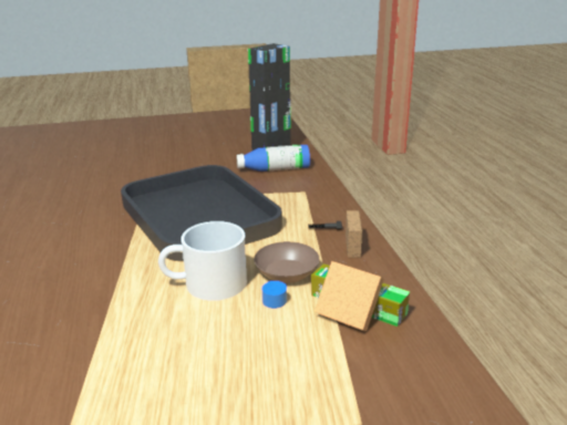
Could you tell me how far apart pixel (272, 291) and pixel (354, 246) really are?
183mm
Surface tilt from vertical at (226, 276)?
0 deg
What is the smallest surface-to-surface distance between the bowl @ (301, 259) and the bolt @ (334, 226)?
90mm
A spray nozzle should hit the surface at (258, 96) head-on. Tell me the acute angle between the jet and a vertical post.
90 deg
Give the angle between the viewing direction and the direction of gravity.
63 deg
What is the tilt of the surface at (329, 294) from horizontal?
50 deg
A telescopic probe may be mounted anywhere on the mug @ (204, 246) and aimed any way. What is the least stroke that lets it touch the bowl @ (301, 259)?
14mm
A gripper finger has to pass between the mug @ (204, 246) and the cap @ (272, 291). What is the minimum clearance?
38mm
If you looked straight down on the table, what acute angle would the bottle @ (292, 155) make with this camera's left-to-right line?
10 deg
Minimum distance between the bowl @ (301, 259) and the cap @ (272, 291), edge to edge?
10mm
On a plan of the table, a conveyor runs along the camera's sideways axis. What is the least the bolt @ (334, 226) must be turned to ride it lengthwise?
0 deg
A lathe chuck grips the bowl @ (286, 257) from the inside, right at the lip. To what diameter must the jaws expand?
100mm
